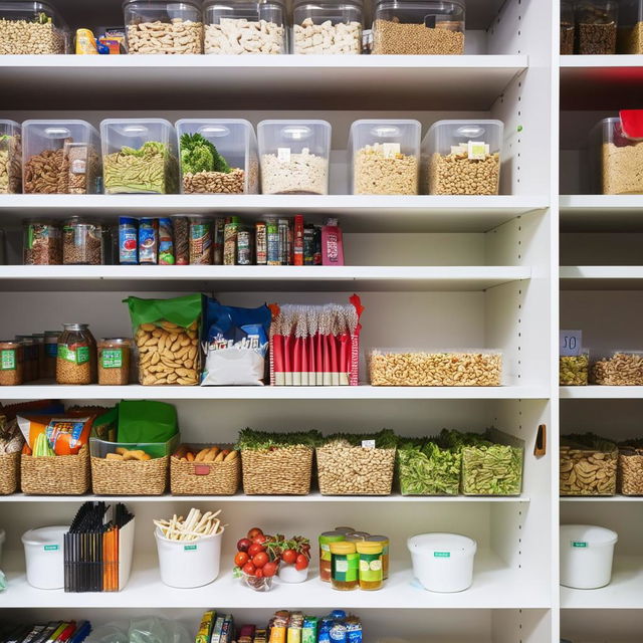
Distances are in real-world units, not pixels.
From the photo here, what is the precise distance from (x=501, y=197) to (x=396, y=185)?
1.07 feet

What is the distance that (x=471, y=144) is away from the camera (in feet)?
6.46

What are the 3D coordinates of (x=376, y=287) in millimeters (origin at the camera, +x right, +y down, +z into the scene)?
(200, -123, 2301)

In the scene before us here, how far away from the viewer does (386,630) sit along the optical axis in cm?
238

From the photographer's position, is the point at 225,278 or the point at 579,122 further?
the point at 579,122

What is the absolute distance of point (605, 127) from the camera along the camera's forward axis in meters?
2.02

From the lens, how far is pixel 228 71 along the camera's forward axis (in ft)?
6.49

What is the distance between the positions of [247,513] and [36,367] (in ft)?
3.07

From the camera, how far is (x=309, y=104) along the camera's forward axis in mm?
2324

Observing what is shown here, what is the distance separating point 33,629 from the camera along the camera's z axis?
2.21m

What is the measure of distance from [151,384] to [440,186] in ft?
3.67

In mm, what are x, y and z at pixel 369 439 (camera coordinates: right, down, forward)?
(161, 398, 2129)

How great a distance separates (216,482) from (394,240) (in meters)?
1.11

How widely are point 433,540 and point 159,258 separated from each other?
1.31 metres

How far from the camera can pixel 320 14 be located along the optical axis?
2012 millimetres

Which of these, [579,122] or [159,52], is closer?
[159,52]

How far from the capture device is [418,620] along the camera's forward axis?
238 cm

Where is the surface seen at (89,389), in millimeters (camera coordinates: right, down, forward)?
(-728, 213, 1983)

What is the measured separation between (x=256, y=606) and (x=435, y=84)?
1.78 meters

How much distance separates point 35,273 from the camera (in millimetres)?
1924
